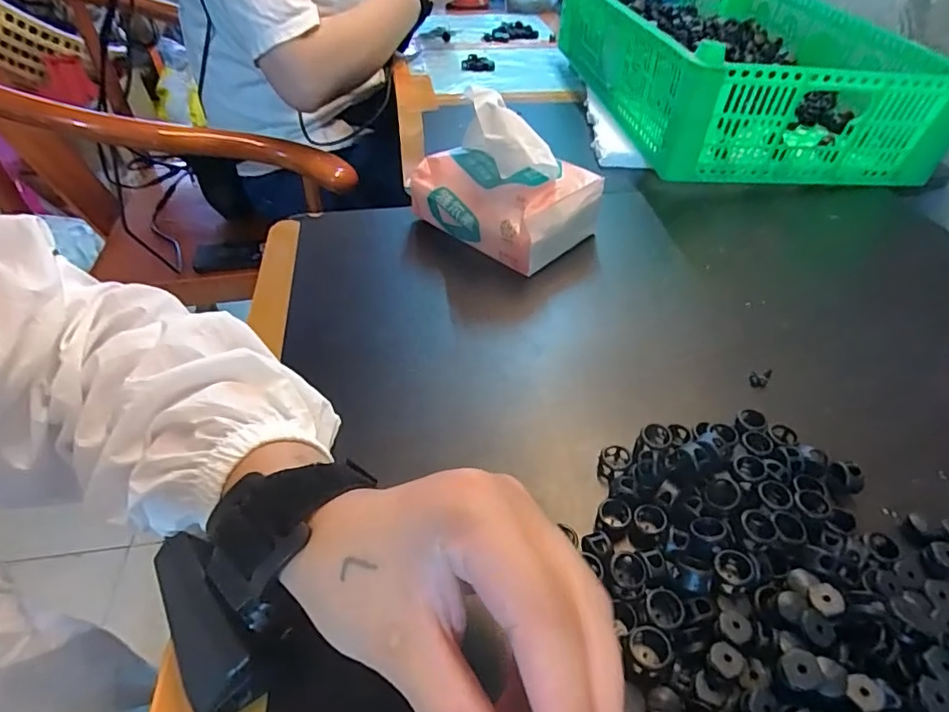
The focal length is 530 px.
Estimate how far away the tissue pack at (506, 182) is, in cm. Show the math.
Edges: (431, 154), (565, 254)
Actual size: about 13.8 cm
Size in pixels = sqrt((565 - 431)^2 + (254 - 154)^2) = 167 px
Depth = focal length * actual size / size in pixels = 530 * 13.8 / 167 = 43.8 cm
